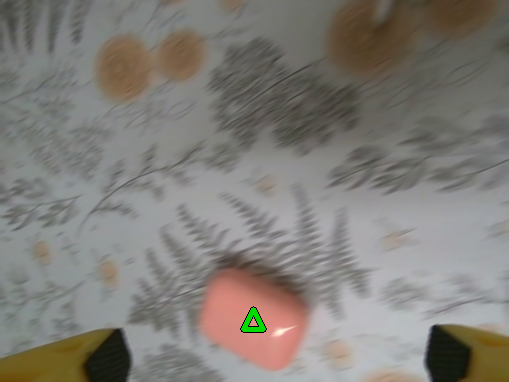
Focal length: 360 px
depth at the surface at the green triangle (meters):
0.191
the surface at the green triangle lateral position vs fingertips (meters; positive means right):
-0.012
